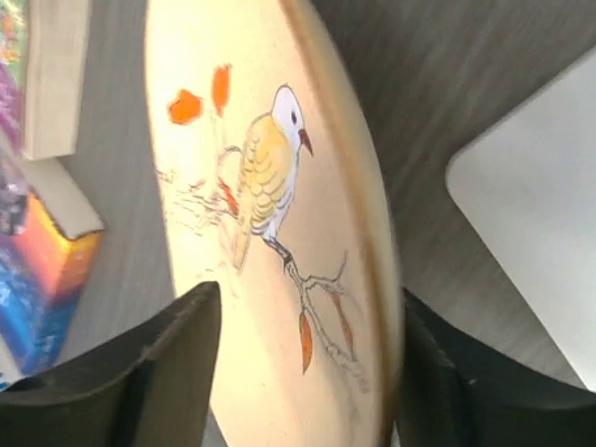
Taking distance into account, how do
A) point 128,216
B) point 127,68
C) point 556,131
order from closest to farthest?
point 556,131 < point 127,68 < point 128,216

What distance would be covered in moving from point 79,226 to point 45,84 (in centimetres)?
8.5

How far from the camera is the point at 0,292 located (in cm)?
41.3

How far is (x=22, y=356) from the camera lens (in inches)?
16.74

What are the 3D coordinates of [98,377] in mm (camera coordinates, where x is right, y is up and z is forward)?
(-31, -24, 79)

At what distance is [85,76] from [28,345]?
9.33 inches

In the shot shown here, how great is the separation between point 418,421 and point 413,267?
9.4 cm

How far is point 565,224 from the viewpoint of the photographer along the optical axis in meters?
0.149

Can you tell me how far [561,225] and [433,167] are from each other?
0.045 meters

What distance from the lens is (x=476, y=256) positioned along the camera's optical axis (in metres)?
0.174

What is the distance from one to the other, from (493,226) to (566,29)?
0.061 m

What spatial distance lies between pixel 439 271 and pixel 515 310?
29 mm

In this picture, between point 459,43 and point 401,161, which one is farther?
point 401,161

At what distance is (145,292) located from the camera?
1.047 feet

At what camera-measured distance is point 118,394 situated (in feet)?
0.242

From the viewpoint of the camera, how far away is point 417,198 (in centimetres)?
18.2

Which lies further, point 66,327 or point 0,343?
point 0,343

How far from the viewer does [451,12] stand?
0.157 m

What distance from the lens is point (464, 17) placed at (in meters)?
0.155

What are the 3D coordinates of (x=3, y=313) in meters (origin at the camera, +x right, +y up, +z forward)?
(-0.244, -0.074, 0.424)

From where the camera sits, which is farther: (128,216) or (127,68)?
(128,216)

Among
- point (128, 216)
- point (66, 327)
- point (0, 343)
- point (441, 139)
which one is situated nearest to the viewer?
point (441, 139)

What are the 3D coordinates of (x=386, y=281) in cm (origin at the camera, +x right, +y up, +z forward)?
(1.7, -1.1, 10.0)
